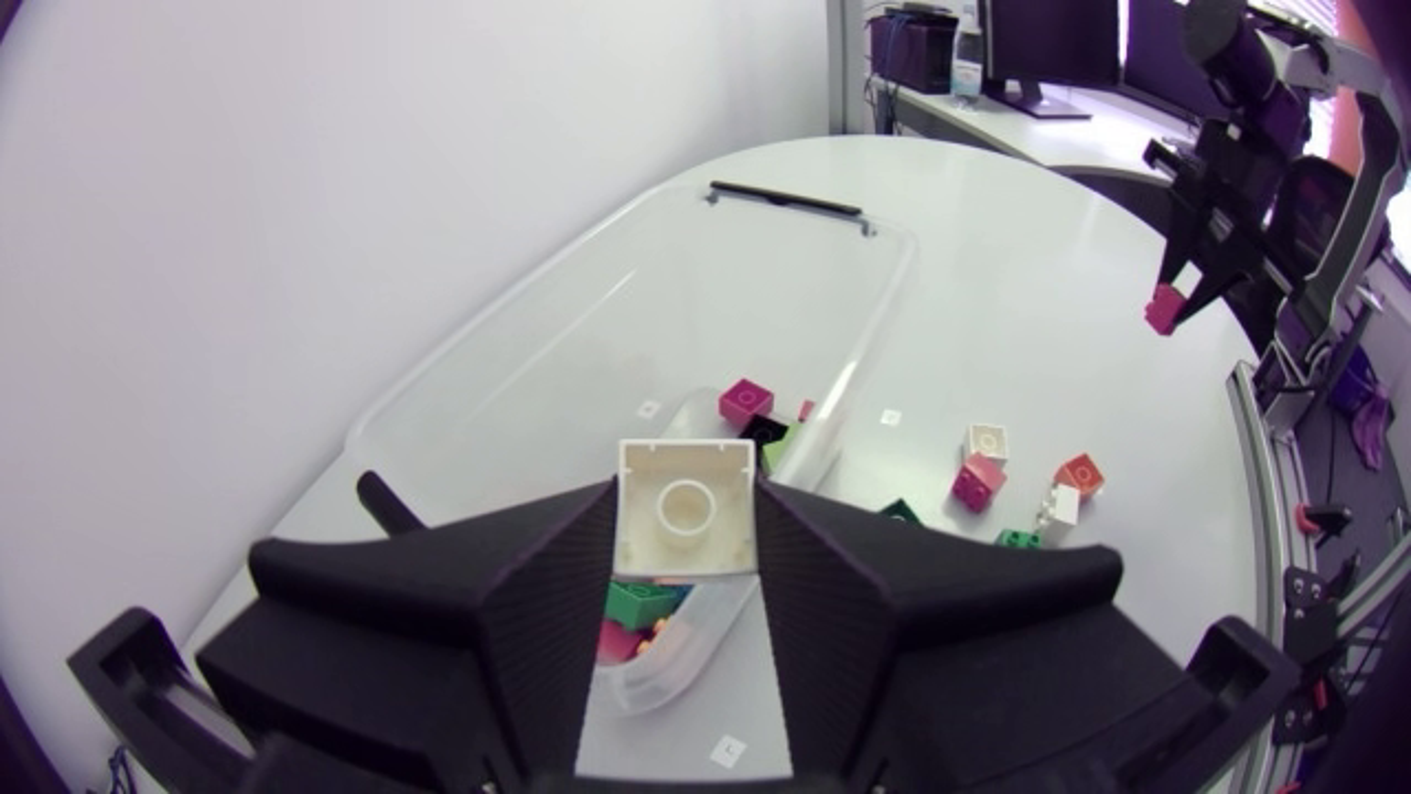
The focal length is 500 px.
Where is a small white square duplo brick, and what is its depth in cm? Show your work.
Pixel: (686, 506)
Edges: (684, 440), (684, 581)
Apparent size = 581 − 440 = 141 px
True size ≈ 3.4 cm
Distance = focal length × true size ÷ apparent size = 500 × 3.4 ÷ 141 = 12.1 cm
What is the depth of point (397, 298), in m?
0.471
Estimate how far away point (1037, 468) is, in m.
0.323
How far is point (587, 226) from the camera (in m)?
0.693
